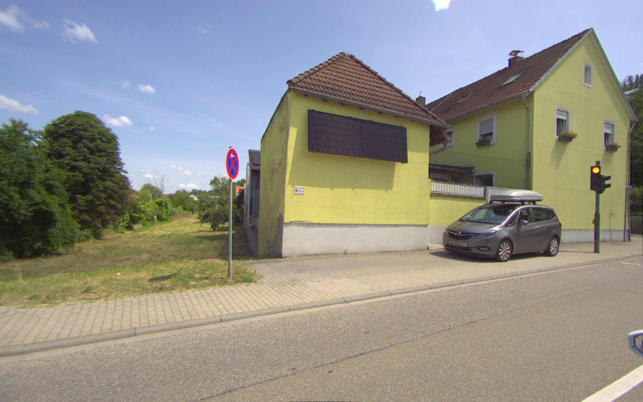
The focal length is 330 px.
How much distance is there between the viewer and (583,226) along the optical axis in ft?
51.4

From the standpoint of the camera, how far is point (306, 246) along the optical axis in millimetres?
9230

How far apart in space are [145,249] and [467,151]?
22807mm

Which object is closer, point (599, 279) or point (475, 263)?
point (599, 279)

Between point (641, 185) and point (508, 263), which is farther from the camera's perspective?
point (641, 185)

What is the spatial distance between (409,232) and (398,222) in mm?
539

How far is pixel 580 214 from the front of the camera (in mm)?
15602

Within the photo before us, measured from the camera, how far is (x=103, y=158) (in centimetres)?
3180

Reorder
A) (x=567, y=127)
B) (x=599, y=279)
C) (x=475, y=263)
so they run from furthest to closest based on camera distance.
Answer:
(x=567, y=127), (x=475, y=263), (x=599, y=279)

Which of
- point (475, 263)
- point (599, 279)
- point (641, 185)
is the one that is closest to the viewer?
point (599, 279)

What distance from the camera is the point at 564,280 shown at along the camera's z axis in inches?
274

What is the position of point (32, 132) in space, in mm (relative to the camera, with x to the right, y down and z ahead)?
(-21486, -5057, 24303)

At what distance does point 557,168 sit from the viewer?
1471 centimetres

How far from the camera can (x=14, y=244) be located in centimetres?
1985

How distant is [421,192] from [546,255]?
4.19 m

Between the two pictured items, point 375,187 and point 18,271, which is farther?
point 18,271

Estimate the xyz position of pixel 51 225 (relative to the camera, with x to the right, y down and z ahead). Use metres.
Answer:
(-17.21, 1.32, 20.80)

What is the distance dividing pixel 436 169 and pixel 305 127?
9851mm

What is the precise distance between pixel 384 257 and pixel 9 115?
94.3 feet

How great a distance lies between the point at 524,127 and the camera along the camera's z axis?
14.1 metres

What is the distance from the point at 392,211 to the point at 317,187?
2.75 meters

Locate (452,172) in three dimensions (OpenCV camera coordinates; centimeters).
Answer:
(675, -159, 1736)

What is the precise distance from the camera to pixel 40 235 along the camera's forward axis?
815 inches
